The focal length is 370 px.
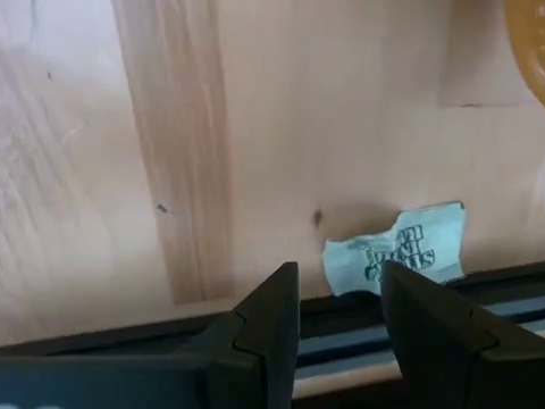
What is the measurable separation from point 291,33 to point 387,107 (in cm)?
4.1

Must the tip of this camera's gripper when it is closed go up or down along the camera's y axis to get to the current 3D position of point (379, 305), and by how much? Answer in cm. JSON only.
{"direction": "down", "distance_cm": 2.2}

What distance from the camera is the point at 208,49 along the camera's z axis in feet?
0.355

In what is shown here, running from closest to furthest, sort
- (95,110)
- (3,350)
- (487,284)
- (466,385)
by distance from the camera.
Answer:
(466,385) < (95,110) < (3,350) < (487,284)

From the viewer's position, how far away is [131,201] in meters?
0.122

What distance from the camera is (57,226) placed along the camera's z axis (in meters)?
0.121

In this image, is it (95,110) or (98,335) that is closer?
(95,110)

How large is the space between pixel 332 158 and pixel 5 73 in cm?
9.7

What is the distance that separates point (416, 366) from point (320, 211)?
0.068m

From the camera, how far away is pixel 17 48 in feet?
0.330

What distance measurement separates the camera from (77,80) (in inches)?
4.16

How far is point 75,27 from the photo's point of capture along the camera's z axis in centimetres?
10.1

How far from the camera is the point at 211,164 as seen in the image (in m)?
0.122

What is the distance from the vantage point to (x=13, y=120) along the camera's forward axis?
10.7 centimetres

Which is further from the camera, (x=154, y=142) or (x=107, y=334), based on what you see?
(x=107, y=334)

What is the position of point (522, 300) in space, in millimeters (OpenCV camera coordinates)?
(111, 43, 152)

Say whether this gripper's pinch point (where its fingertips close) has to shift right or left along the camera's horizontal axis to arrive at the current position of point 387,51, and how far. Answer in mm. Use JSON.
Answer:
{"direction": "right", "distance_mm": 18}

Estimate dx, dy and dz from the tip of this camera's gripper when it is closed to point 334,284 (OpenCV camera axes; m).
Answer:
(0.006, 0.013, 0.041)

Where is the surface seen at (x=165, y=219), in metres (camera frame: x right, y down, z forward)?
(-0.036, 0.005, 0.127)

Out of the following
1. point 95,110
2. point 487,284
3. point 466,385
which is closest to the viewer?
point 466,385

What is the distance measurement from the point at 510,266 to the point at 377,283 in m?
0.071

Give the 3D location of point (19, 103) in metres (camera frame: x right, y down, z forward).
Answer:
(-0.068, -0.027, 0.106)

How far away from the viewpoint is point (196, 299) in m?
0.141

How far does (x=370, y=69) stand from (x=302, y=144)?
0.108 ft

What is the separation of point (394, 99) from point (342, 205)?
42mm

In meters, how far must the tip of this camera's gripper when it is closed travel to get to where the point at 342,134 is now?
0.048

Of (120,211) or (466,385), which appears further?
(120,211)
